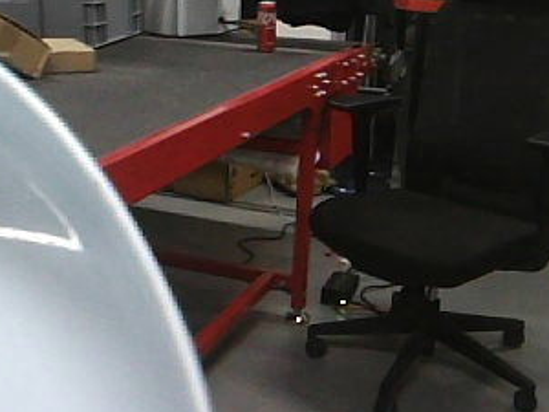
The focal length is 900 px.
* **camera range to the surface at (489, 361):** 2.27 metres
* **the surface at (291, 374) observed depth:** 2.36 metres
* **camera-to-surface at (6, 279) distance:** 0.16 metres
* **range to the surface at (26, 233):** 0.16 metres
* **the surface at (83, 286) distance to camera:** 0.15 metres
